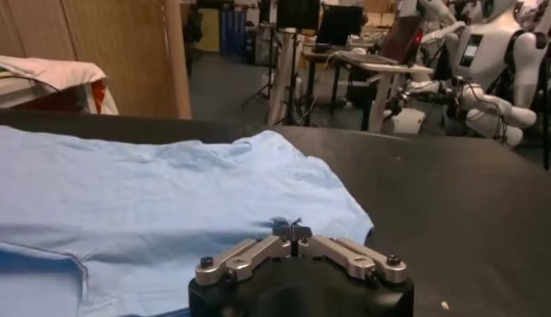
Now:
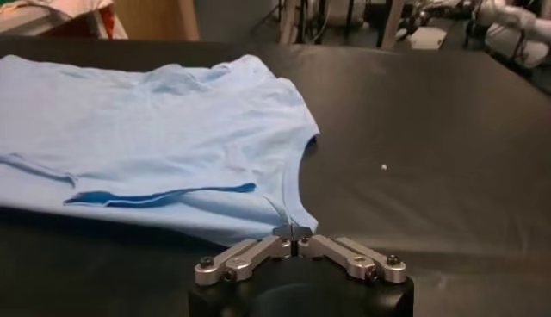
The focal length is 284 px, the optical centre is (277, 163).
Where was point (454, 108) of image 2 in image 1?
[493, 208]
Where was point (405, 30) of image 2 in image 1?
[389, 111]
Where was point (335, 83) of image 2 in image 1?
[348, 174]
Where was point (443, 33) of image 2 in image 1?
[422, 113]
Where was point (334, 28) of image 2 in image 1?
[320, 106]
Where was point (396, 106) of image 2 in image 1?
[426, 205]
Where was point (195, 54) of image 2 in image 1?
[185, 134]
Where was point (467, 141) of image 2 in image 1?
[533, 258]
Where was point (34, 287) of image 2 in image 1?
out of view
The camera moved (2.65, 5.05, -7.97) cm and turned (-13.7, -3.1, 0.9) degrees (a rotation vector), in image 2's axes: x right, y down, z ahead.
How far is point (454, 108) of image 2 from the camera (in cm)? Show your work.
Same point in image 1: (493, 208)
Lens distortion: small
With the camera's turn undone = (493, 208) rotated by (13.7, 3.1, -0.9) degrees = (517, 136)
Disparity in x = 517 − 454 = 63 px
Pixels from centre = 517 − 277 = 240 px
Depth = (focal length × move right − pixels from centre × move ahead) / disparity = (284 × 2.65 − 240 × (-7.97)) / 63 = (752.6 − (-1912.8)) / 63 = 2665.4 / 63 = 42.3 cm
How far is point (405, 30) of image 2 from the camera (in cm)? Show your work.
Same point in image 1: (389, 111)
Lens distortion: small
With the camera's turn undone = (389, 111) rotated by (13.7, 3.1, -0.9) degrees = (416, 32)
Disparity in x = 416 − 405 = 11 px
Pixels from centre = 416 − 277 = 139 px
Depth = (focal length × move right − pixels from centre × move ahead) / disparity = (284 × 2.65 − 139 × (-7.97)) / 11 = (752.6 − (-1107.83)) / 11 = 1860.43 / 11 = 169.1 cm
